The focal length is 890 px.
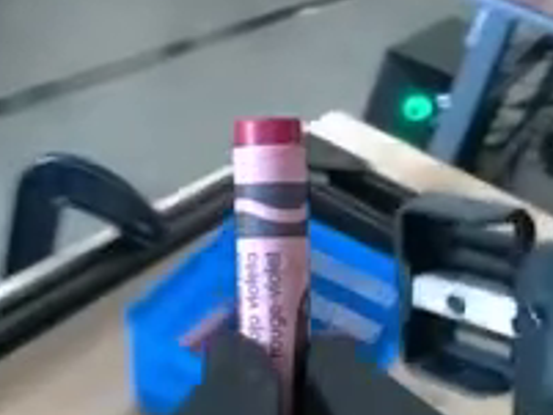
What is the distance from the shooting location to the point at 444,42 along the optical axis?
2260mm

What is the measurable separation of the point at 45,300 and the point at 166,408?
90 millimetres

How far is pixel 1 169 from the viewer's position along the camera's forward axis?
2.183m

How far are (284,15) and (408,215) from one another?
3.575 meters

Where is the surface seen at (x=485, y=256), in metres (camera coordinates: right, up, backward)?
(0.058, -0.014, -0.257)

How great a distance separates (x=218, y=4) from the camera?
3.642m

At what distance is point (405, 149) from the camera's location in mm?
771

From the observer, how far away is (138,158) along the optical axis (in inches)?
95.05

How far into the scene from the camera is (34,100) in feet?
8.303

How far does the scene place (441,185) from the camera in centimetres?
72.9

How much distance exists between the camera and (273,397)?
0.278ft

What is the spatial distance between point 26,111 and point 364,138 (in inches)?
74.21

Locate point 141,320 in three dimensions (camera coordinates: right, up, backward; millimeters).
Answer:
(-63, -52, -405)

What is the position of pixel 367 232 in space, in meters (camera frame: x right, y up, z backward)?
(0.060, -0.017, -0.617)

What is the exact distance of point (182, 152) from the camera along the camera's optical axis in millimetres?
2516
